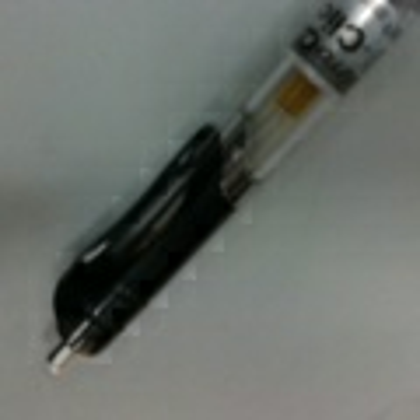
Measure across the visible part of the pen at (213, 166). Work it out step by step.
True size ~ 1.3 cm
Edges: (189, 142), (242, 193)
Size in the image = sqrt((242 - 189)**2 + (193 - 142)**2) = 74 px
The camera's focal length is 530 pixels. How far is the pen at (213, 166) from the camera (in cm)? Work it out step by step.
Distance from the camera = focal length * true size / size in the image = 530 * 1.3 / 74 = 9.3 cm
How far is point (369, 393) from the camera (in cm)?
11.8
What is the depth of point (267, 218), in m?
0.104
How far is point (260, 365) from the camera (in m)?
0.116
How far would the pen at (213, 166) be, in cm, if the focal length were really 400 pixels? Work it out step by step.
Distance from the camera = focal length * true size / size in the image = 400 * 1.3 / 74 = 7.0 cm
